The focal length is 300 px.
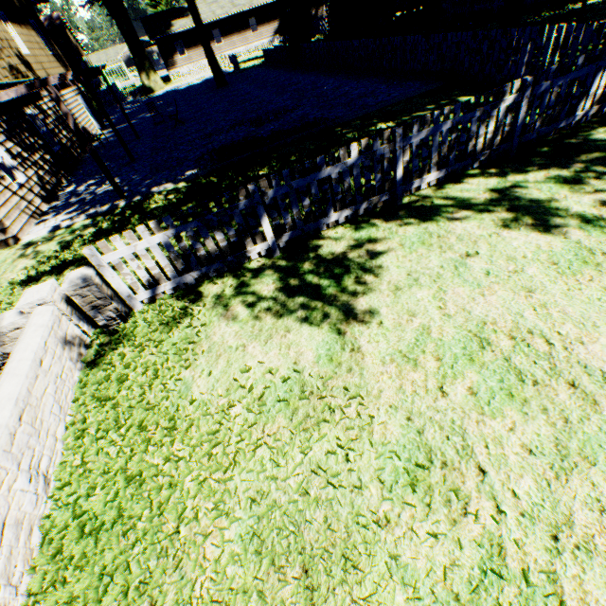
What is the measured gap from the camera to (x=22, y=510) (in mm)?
2830

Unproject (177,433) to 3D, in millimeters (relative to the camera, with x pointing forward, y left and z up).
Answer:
(3330, 1379, -1431)

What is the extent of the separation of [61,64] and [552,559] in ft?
97.8

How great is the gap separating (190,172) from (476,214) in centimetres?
879

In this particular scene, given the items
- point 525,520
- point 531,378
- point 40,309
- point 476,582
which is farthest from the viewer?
point 40,309

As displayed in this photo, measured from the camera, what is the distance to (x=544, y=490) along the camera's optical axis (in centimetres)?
231

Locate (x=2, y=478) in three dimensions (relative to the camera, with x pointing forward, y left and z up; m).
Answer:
(2.78, 2.76, -1.61)

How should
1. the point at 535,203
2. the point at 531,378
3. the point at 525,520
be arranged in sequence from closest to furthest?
the point at 525,520, the point at 531,378, the point at 535,203

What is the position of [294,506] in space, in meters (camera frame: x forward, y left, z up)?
(2.62, 0.08, -1.75)

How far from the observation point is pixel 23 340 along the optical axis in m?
3.83

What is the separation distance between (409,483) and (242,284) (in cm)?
358

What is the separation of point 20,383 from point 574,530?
5.24 metres

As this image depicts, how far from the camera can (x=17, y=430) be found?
3.12 meters

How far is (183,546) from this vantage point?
2.59 meters

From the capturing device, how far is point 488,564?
6.89 feet

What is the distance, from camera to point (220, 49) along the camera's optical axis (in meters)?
40.1

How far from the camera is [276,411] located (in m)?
3.24

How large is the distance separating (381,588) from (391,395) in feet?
4.88

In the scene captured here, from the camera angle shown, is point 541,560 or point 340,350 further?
point 340,350

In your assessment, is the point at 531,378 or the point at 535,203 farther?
the point at 535,203

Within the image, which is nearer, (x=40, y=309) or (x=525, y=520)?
(x=525, y=520)

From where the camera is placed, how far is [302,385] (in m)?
3.36

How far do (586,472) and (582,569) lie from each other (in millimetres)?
654
